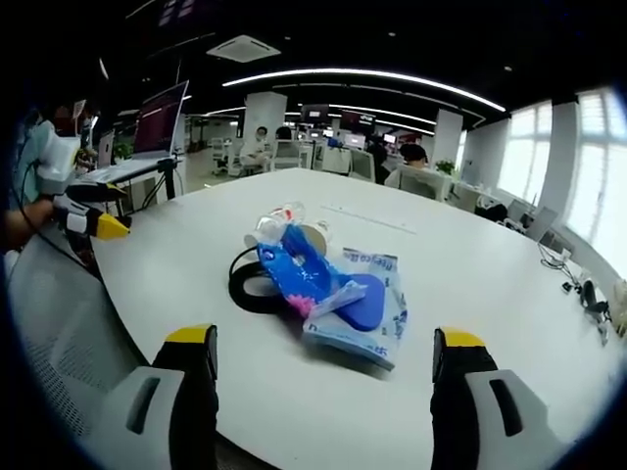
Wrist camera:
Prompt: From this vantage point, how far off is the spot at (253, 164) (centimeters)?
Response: 323.4 centimeters.

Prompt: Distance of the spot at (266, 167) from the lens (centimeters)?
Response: 313.4 centimeters.

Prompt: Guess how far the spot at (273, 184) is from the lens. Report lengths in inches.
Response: 32.1 inches.

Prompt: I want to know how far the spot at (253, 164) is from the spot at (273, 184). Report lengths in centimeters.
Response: 280.9 centimeters.

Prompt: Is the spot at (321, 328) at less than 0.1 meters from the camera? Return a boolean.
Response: False

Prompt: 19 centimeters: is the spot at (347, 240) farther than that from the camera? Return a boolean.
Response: True

